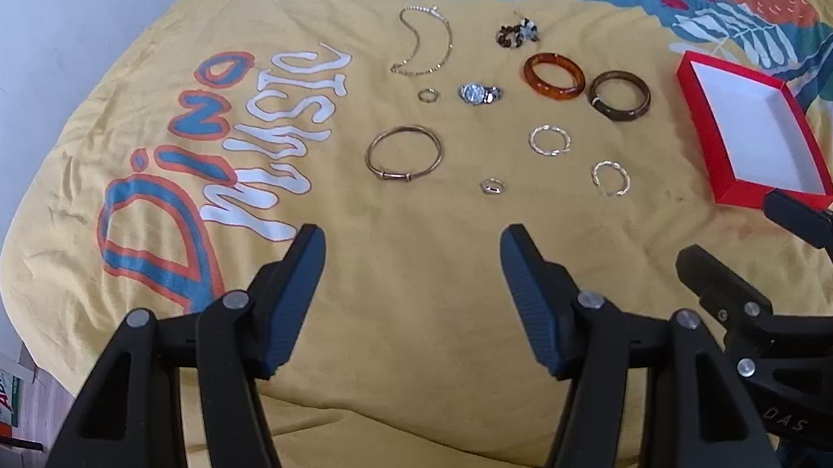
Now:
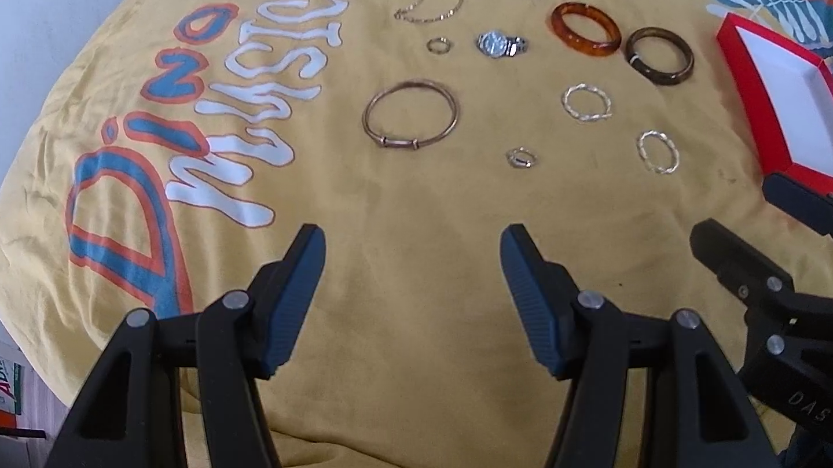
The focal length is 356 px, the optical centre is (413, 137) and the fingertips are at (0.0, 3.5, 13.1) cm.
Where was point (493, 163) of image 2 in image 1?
[470, 191]
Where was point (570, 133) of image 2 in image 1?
[534, 166]
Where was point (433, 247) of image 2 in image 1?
[422, 254]
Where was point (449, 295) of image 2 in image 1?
[435, 290]
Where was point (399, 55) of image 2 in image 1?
[395, 104]
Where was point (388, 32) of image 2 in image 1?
[385, 84]
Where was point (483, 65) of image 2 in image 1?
[464, 112]
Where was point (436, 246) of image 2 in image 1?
[424, 253]
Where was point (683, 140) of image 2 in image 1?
[634, 168]
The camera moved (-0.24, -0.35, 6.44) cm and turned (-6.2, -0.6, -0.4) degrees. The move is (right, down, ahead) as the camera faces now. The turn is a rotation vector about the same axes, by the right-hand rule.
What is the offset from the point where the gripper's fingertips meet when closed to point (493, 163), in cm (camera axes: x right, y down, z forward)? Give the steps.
In image 1: (470, 191)
Lens distortion: small
Without the rotation = (470, 191) rotated by (6.2, 0.6, 0.4) degrees = (473, 153)
Parallax in x = 473 - 493 = -20 px
Pixels from centre = 473 - 413 = 60 px
Depth = (focal length * move right - pixels from centre * move ahead) / parallax = (356 * (-0.24) - 60 * 6.44) / (-20) = (-85.44 - 386.4) / (-20) = -471.84 / (-20) = 23.6 cm
Right of the camera = (x - centre x) * depth / focal length = (493 - 413) * 23.6 / 356 = 5.3 cm
Down from the camera = (y - centre y) * depth / focal length = (163 - 137) * 23.6 / 356 = 1.7 cm
From the fingertips = (right, down, depth) - fingertips = (5.3, 1.7, 23.6) - (0.0, 3.5, 13.1) = (5.3, -1.8, 10.5) cm
If I closed now, would that point be between the fingertips? no
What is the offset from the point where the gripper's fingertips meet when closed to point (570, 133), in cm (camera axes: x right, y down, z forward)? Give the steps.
In image 1: (534, 166)
Lens distortion: too large to triangulate
Depth by eye ~ 24.0 cm
Right of the camera ~ 11.3 cm
Down from the camera ~ -0.2 cm
From the fingertips = (right, down, depth) - fingertips = (11.3, -0.2, 24.0) - (0.0, 3.5, 13.1) = (11.3, -3.7, 10.9) cm
If I closed now, would that point be between the fingertips? no
